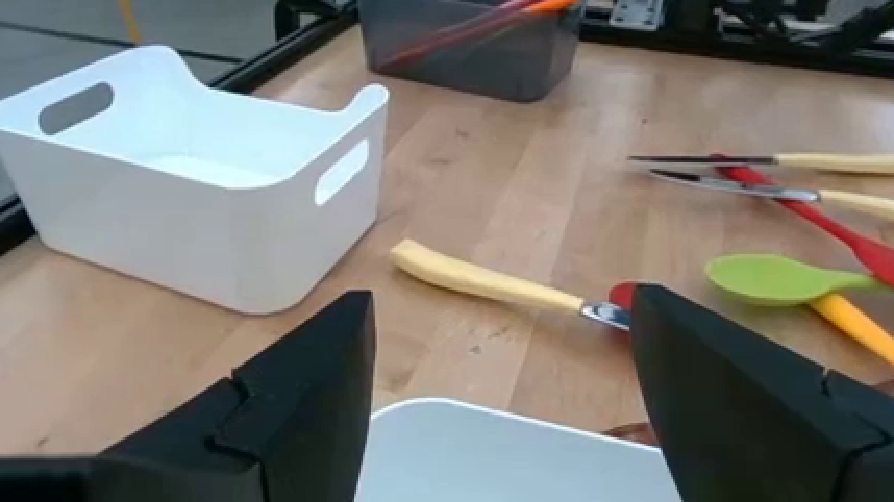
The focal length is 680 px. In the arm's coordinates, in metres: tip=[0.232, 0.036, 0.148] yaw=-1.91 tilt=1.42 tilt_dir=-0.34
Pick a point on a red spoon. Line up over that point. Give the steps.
Red spoon: pixel (890, 265)
Where the gripper would land: below the image
Offset right in the image ≈ 0.227 m
Offset up in the image ≈ 0.197 m
Image right, in the arm's axes = (cos(yaw), sin(yaw)) = (cos(-1.91), sin(-1.91)) = (-0.333, -0.943)
Image up, in the arm's axes = (-sin(yaw), cos(yaw)) = (0.943, -0.333)
Move = offset right × image right + offset up × image up = 0.227 × (-0.333, -0.943) + 0.197 × (0.943, -0.333) = (0.110, -0.280) m
Target = tip + move = (0.232, 0.036) + (0.110, -0.280) = (0.342, -0.244) m
Distance to move = √(0.110² + (-0.280)²) = 0.301 m
Lined up before the move (within 0.02 m)? 0.301 ≥ 0.02, so no
